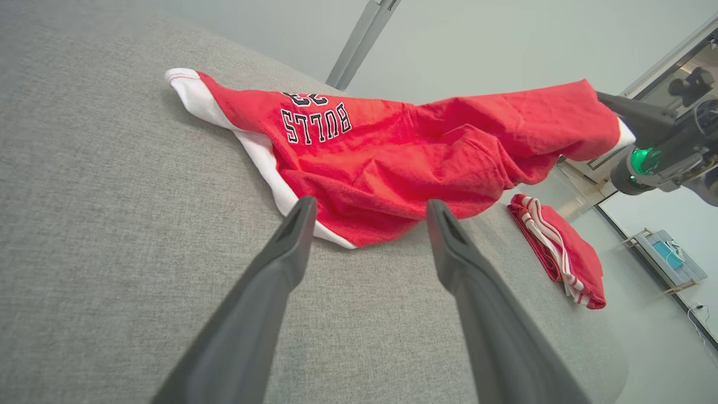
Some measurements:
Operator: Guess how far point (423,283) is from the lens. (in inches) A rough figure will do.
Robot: 9in
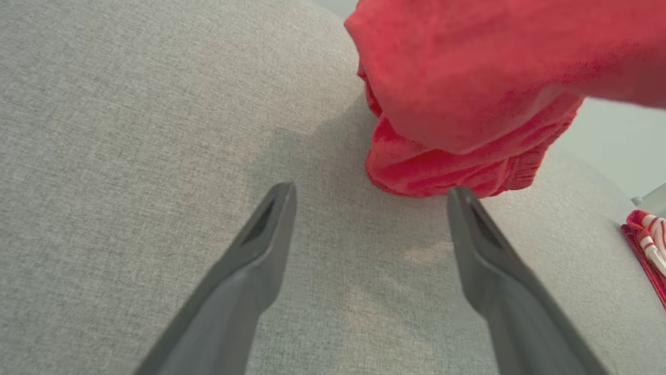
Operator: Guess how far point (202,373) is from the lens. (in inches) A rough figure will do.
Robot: 2in
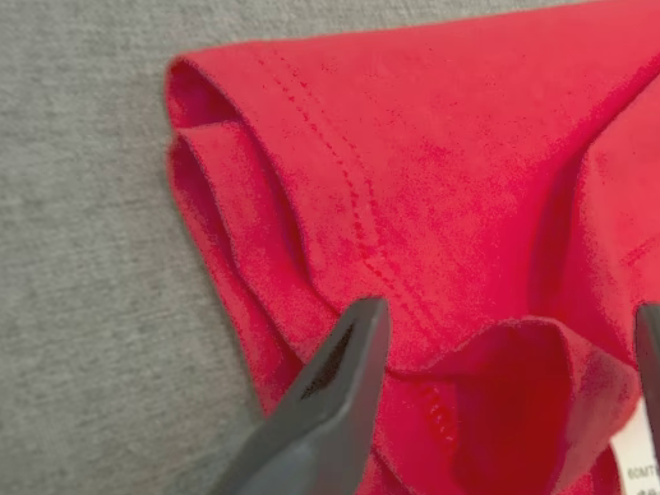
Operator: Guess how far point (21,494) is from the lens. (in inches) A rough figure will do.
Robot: 4in
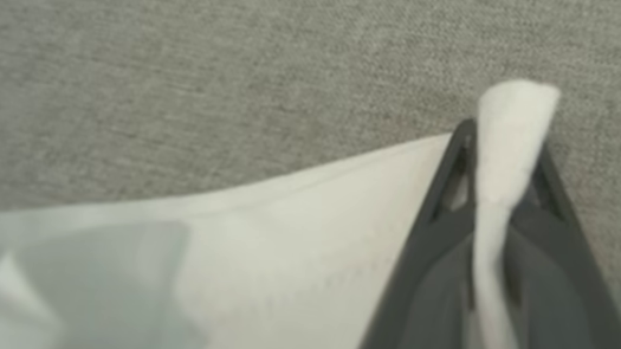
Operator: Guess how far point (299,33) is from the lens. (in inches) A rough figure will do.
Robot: 4in
